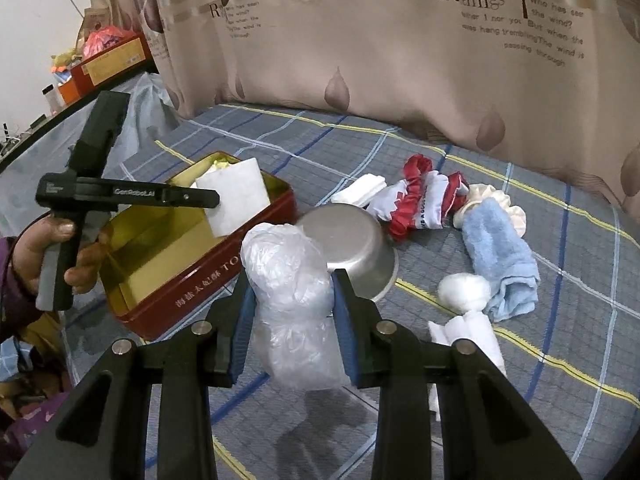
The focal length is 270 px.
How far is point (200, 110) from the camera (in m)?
0.755
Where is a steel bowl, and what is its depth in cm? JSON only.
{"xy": [352, 240], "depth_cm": 23.4}
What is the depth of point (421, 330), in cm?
19.6
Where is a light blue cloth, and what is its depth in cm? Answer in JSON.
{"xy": [501, 256], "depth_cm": 18.5}
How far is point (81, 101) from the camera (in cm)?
71.5
